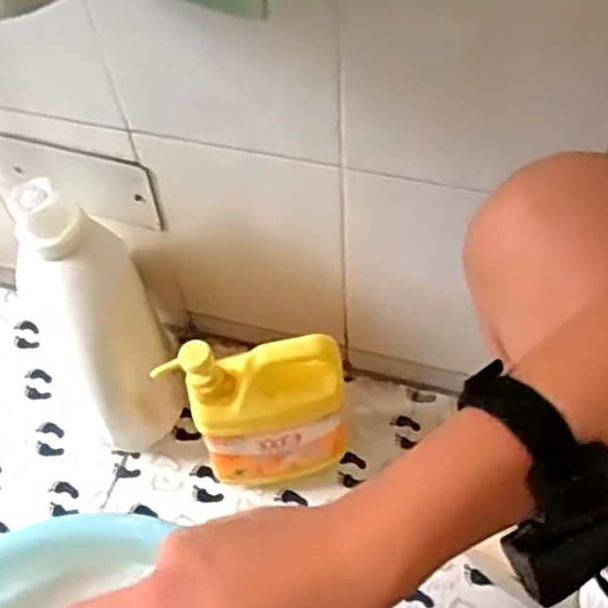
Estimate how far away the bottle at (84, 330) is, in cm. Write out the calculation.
Edges: (26, 181), (157, 442)
Physical size: about 28.7 cm
Size in pixels = sqrt((157 - 26)^2 + (442 - 181)^2) = 292 px
Focal length: about 750 px
Distance from the camera = focal length * physical size / size in pixels = 750 * 28.7 / 292 = 73.7 cm
